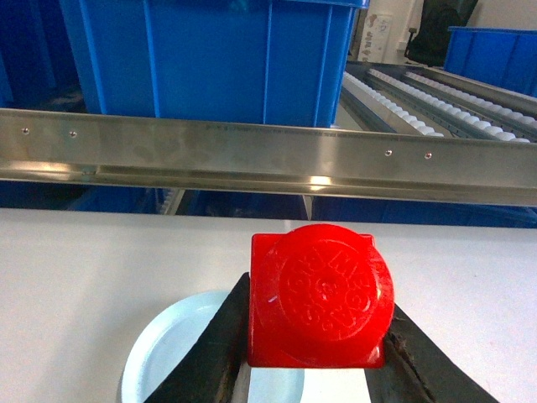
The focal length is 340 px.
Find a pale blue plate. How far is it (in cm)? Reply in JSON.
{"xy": [164, 342], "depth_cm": 37.1}
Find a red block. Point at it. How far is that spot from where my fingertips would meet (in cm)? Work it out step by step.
Where the fingertips would meet: pixel (303, 282), depth ~ 10.1 cm
Red block: pixel (321, 287), depth ~ 6.7 cm
Forward = object depth - fingertip depth = 6.7 - 10.1 = -3.4 cm
Right of the fingertips ~ 0.1 cm
Down from the fingertips ~ -0.7 cm
Distance = sqrt(forward**2 + right**2 + down**2) = sqrt((-3.4)**2 + 0.1**2 + (-0.7)**2) = 3.5 cm
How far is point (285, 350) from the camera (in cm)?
6.7
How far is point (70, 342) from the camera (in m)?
0.37
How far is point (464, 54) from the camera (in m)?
1.14
